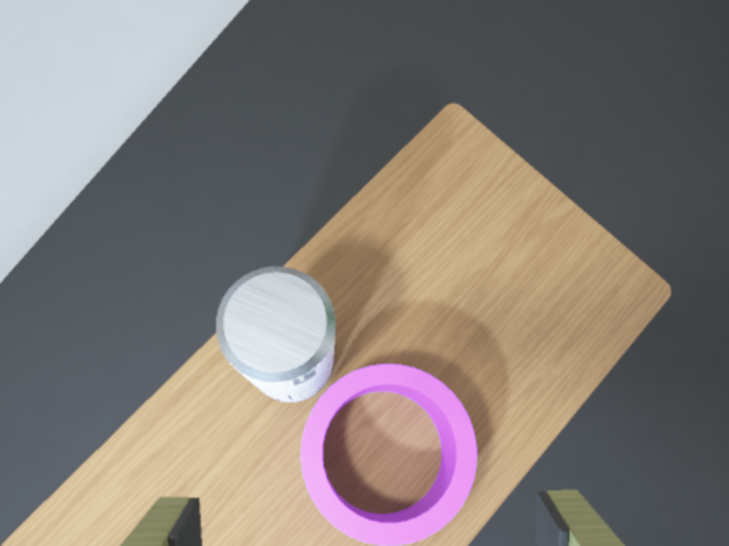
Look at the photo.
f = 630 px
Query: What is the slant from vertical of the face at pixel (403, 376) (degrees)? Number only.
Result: 90
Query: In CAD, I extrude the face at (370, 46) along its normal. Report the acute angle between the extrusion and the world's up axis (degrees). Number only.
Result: 0
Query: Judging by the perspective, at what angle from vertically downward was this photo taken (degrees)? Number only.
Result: 16
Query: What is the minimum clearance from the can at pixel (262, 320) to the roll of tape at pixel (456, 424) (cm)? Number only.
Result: 0.6
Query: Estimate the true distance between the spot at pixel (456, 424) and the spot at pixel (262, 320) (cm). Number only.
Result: 14.0
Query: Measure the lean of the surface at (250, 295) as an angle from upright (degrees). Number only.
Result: 90
